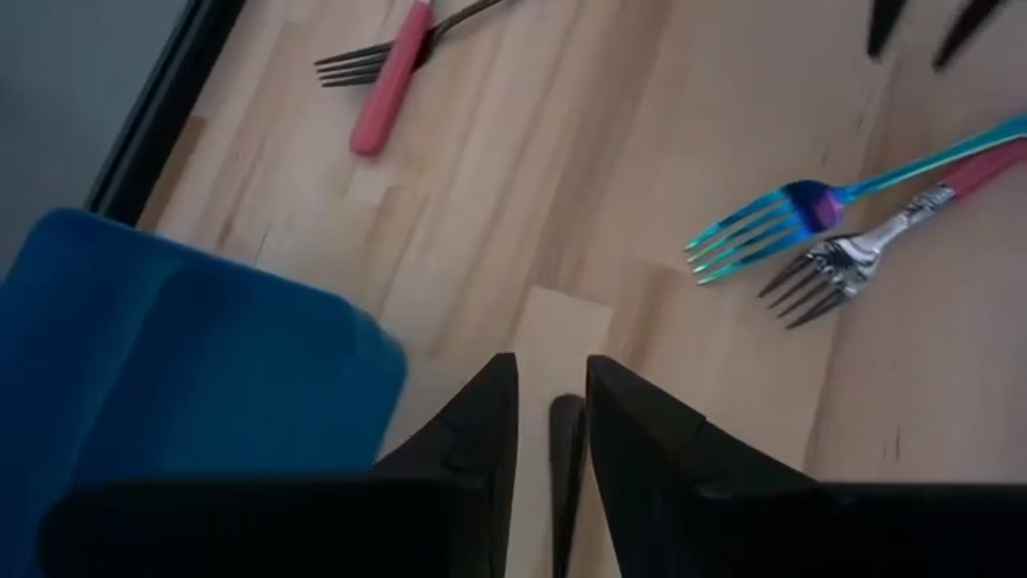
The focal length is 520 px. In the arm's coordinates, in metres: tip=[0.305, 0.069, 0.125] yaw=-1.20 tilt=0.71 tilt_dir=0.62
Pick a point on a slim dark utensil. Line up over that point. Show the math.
Slim dark utensil: at (565, 458)
Going straight down, the gripper lands at: (602, 431)
Offset right in the picture ≈ -0.017 m
Offset up in the picture ≈ -0.011 m
Picture right, in the arm's axes = (cos(yaw), sin(yaw)) = (cos(-1.20), sin(-1.20)) = (0.362, -0.932)
Picture up, in the arm's axes = (-sin(yaw), cos(yaw)) = (0.932, 0.362)
Move = offset right * picture right + offset up * picture up = -0.017 * (0.362, -0.932) + (-0.011) * (0.932, 0.362) = (-0.016, 0.012) m
Goal = tip + move = (0.305, 0.069) + (-0.016, 0.012) = (0.289, 0.081) m
Distance to move = sqrt((-0.016)^2 + 0.012^2) = 0.02000 m
Lined up already (within 0.02 m)? 0.02000 >= 0.02, so no
